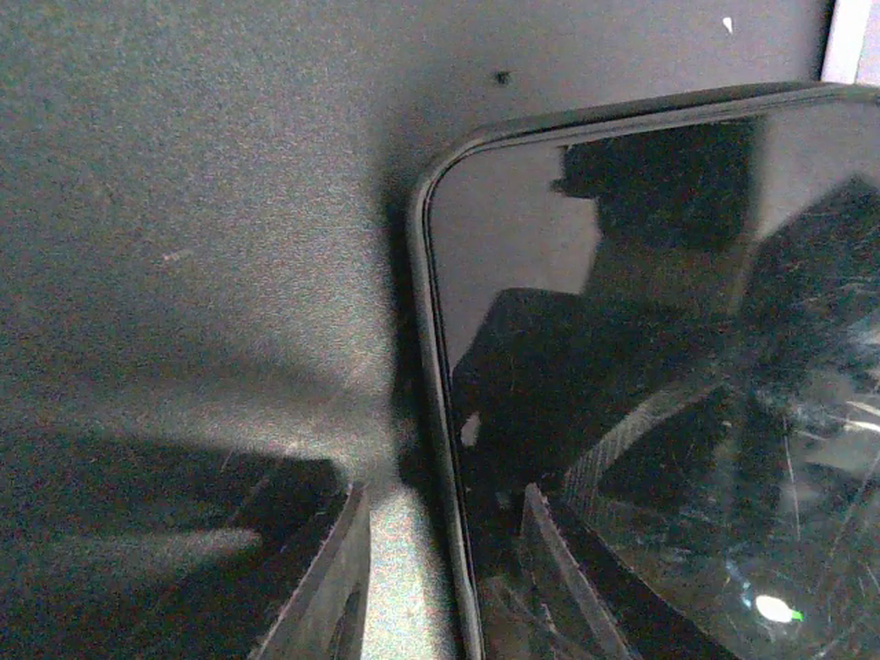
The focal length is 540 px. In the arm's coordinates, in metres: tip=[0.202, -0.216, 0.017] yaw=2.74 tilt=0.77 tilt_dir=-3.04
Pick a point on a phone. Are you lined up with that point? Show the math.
Phone: at (649, 275)
Where the gripper would land if lowered straight down: (403, 499)
Offset right in the picture ≈ 0.030 m
Offset up in the picture ≈ 0.043 m
Picture right, in the arm's axes = (cos(yaw), sin(yaw)) = (cos(2.74), sin(2.74)) = (-0.920, 0.391)
Picture up, in the arm's axes = (-sin(yaw), cos(yaw)) = (-0.391, -0.920)
Move = offset right * picture right + offset up * picture up = 0.030 * (-0.920, 0.391) + 0.043 * (-0.391, -0.920) = (-0.044, -0.028) m
Target = tip + move = (0.202, -0.216) + (-0.044, -0.028) = (0.158, -0.244) m
Distance to move = sqrt((-0.044)^2 + (-0.028)^2) = 0.052 m
Lined up (within 0.02 m)? 0.052 >= 0.02, so no
